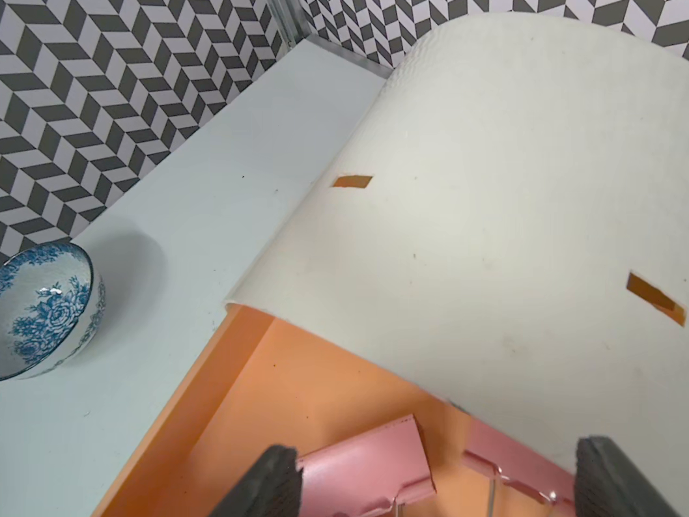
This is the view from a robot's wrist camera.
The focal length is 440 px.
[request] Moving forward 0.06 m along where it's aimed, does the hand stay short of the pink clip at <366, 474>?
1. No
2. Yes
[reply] 1
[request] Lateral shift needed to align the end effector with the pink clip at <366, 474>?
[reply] Left 1.8 cm
